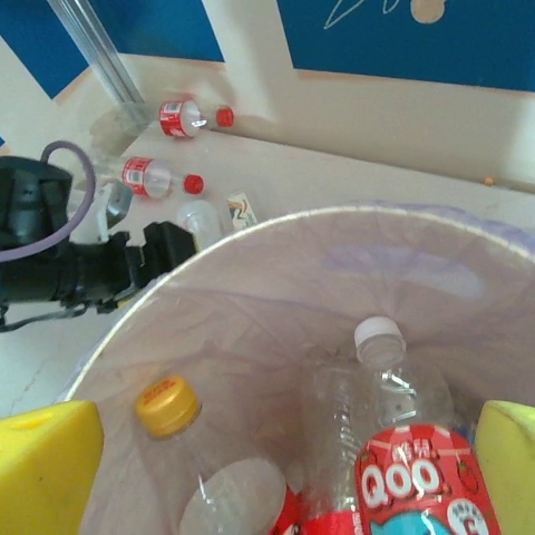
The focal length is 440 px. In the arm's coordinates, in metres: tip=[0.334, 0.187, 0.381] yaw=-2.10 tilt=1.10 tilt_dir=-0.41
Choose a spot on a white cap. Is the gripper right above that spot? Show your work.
White cap: at (376, 326)
Where the gripper would land: (355, 506)
Gap right in the image ≈ 0.019 m
Gap up in the image ≈ 0.106 m
Image right, in the arm's axes = (cos(yaw), sin(yaw)) = (cos(-2.10), sin(-2.10)) = (-0.505, -0.863)
Image up, in the arm's axes = (-sin(yaw), cos(yaw)) = (0.863, -0.505)
Move = gap right * image right + gap up * image up = 0.019 * (-0.505, -0.863) + 0.106 * (0.863, -0.505) = (0.082, -0.070) m
Goal = tip + move = (0.334, 0.187) + (0.082, -0.070) = (0.416, 0.117) m
Distance to move = sqrt(0.082^2 + (-0.070)^2) = 0.108 m
Lined up (within 0.02 m)? 0.108 >= 0.02, so no
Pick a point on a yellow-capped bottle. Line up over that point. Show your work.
Yellow-capped bottle: at (220, 485)
Where the gripper would land: (355, 506)
Gap right in the image ≈ -0.080 m
Gap up in the image ≈ 0.017 m
Image right, in the arm's axes = (cos(yaw), sin(yaw)) = (cos(-2.10), sin(-2.10)) = (-0.505, -0.863)
Image up, in the arm's axes = (-sin(yaw), cos(yaw)) = (0.863, -0.505)
Move = gap right * image right + gap up * image up = -0.080 * (-0.505, -0.863) + 0.017 * (0.863, -0.505) = (0.055, 0.060) m
Goal = tip + move = (0.334, 0.187) + (0.055, 0.060) = (0.389, 0.247) m
Distance to move = sqrt(0.055^2 + 0.060^2) = 0.081 m
Lined up already (within 0.02 m)? 0.081 >= 0.02, so no
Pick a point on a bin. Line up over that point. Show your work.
Bin: at (526, 320)
Where the gripper would land: (355, 506)
Gap right in the image ≈ 0.087 m
Gap up in the image ≈ 0.071 m
Image right, in the arm's axes = (cos(yaw), sin(yaw)) = (cos(-2.10), sin(-2.10)) = (-0.505, -0.863)
Image up, in the arm's axes = (-sin(yaw), cos(yaw)) = (0.863, -0.505)
Move = gap right * image right + gap up * image up = 0.087 * (-0.505, -0.863) + 0.071 * (0.863, -0.505) = (0.017, -0.111) m
Goal = tip + move = (0.334, 0.187) + (0.017, -0.111) = (0.351, 0.076) m
Distance to move = sqrt(0.017^2 + (-0.111)^2) = 0.112 m
Lined up already (within 0.02 m)? 0.112 >= 0.02, so no
